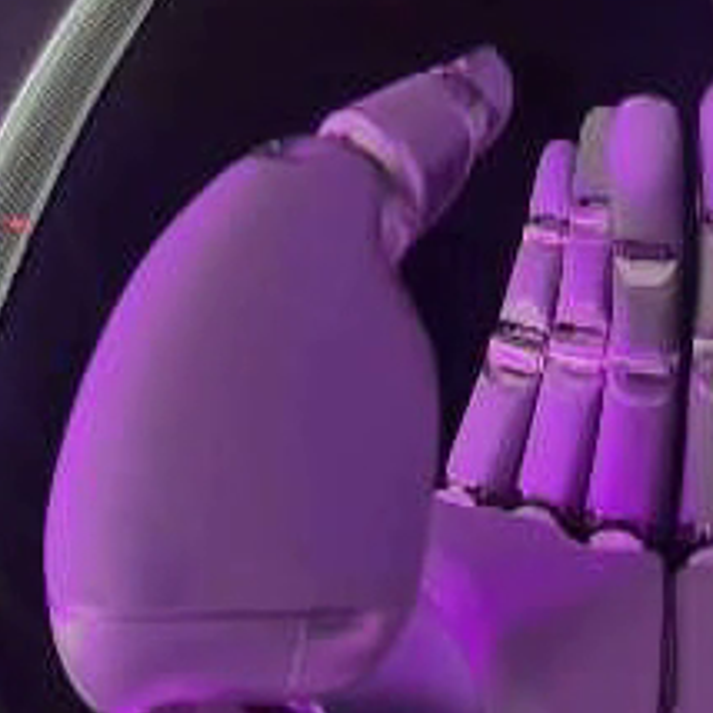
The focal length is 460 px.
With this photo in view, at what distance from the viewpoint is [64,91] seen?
1.292 m

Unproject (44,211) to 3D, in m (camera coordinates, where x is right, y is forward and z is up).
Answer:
(-1.074, 1.327, 0.337)

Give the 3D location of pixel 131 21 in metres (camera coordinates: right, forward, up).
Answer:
(-0.884, 1.397, 0.947)

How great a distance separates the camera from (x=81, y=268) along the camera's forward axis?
1179mm

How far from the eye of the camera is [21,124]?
48.03 inches

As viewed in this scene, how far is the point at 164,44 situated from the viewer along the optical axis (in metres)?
1.292

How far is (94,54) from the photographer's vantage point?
4.386 feet

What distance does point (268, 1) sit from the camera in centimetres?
113.2

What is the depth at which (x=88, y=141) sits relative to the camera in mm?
1323

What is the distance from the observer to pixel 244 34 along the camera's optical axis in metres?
1.135

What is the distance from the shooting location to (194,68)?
1186 mm
